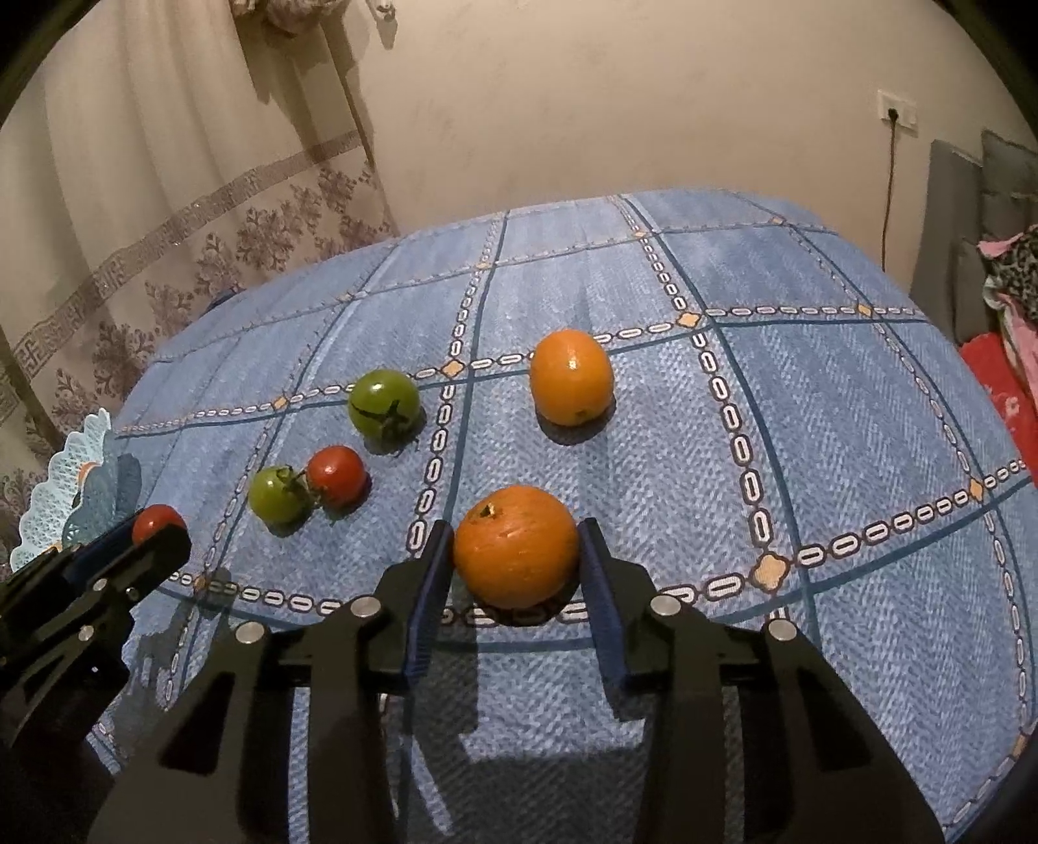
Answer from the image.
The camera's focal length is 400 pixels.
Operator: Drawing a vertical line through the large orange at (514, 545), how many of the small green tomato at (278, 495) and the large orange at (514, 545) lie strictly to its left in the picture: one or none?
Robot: one
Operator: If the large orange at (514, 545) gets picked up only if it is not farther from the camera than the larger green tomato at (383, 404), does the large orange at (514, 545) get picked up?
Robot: yes
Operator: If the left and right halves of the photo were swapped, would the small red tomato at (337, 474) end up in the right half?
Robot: yes
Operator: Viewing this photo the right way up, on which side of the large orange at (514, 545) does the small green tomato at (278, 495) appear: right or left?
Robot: left
